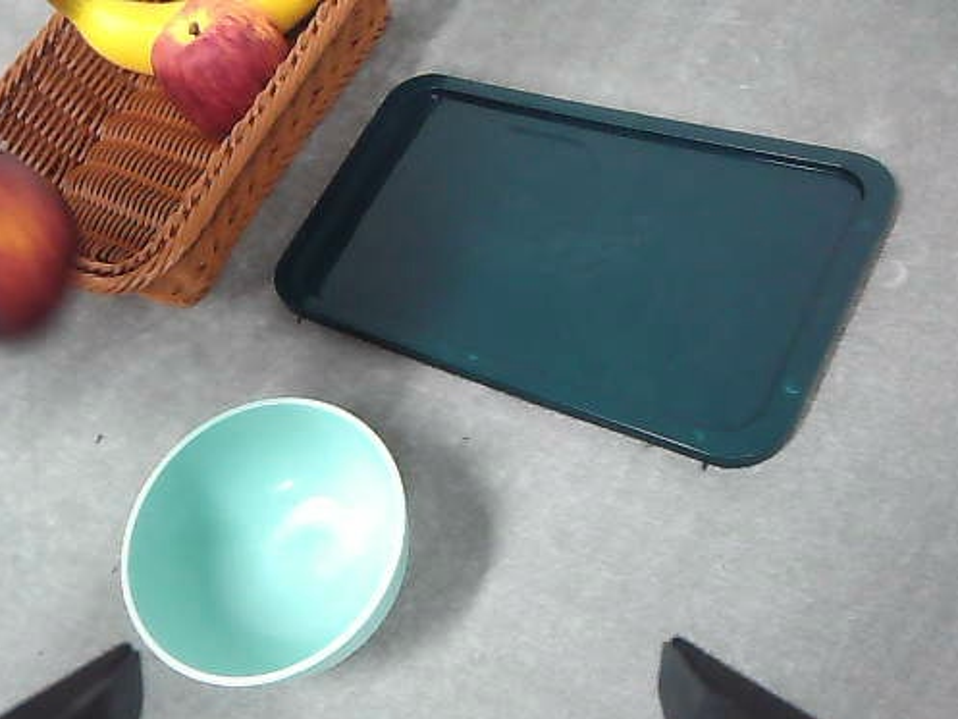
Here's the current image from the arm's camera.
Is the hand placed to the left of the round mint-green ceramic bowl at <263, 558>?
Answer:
No.
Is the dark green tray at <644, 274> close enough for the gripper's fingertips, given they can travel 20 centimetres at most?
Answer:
No.
